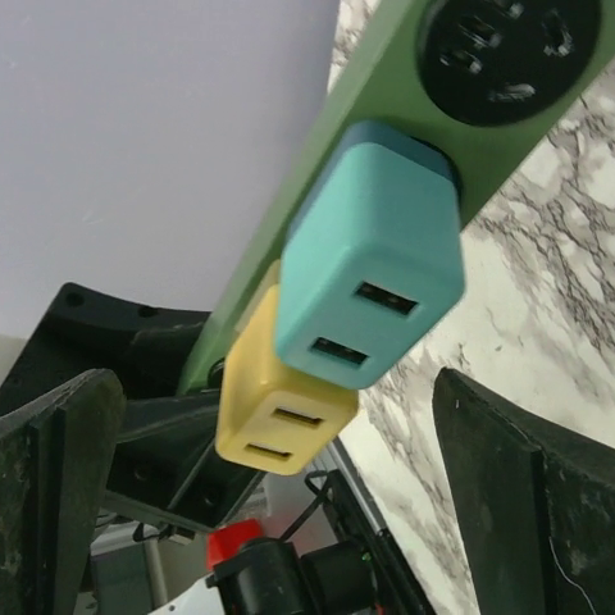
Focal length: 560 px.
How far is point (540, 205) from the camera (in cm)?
28.6
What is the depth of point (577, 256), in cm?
27.0
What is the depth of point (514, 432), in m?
0.096
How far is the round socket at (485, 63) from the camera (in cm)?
9.6
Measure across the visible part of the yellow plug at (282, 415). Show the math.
True size: about 3.5 cm
Endpoints: (232, 348), (313, 457)
Size in pixels = sqrt((313 - 232)^2 + (457 - 348)^2) = 136 px
